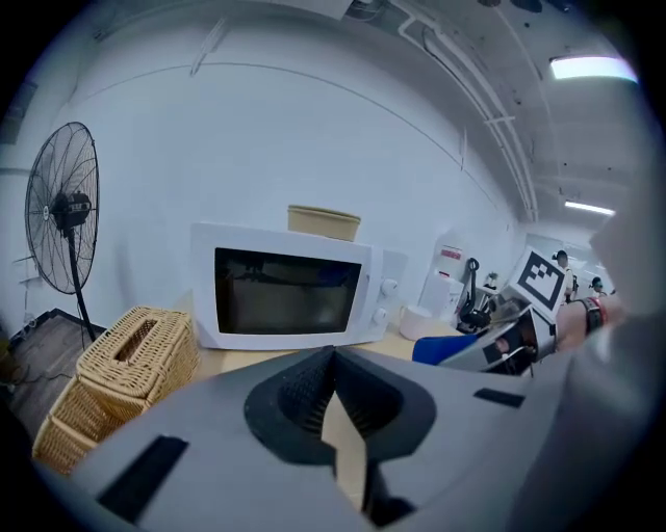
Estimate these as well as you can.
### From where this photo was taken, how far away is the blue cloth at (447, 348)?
Around 15.1 centimetres

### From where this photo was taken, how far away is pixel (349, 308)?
Around 34.2 centimetres

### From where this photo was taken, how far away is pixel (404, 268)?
Around 36.0 centimetres

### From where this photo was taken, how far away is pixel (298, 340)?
Around 31.6 centimetres

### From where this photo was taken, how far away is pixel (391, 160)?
Around 109.8 centimetres

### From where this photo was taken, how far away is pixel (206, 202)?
Around 73.8 centimetres

